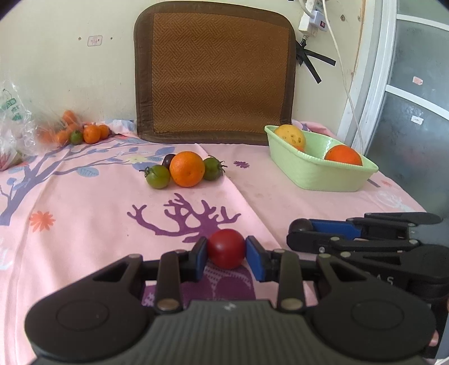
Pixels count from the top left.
Question: Width of the large orange at (187, 168) please. Round it.
Answer: 4 centimetres

Question: Tell me the distance between the camera and the large orange at (187, 168). Round it.
Answer: 22 centimetres

Question: Which lies at a shorter distance from the camera: the light green tray at (307, 170) or the large yellow fruit at (292, 134)?
Answer: the light green tray

Question: The red tomato at (226, 247) — depth? Round it.
Answer: 14 centimetres

